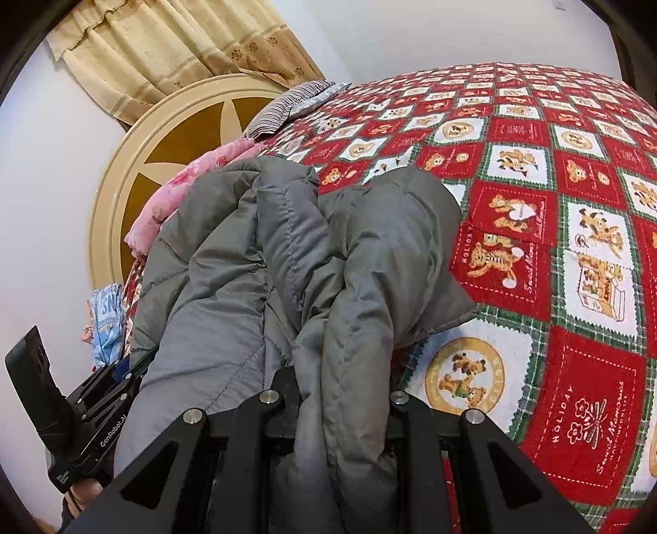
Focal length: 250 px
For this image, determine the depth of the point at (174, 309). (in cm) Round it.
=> 16
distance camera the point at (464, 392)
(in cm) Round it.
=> 13
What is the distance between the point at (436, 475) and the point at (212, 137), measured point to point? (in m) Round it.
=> 1.54
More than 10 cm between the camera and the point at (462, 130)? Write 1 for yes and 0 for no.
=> 1
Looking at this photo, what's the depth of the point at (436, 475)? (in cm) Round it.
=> 4
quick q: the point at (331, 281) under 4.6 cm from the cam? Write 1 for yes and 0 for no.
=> 0
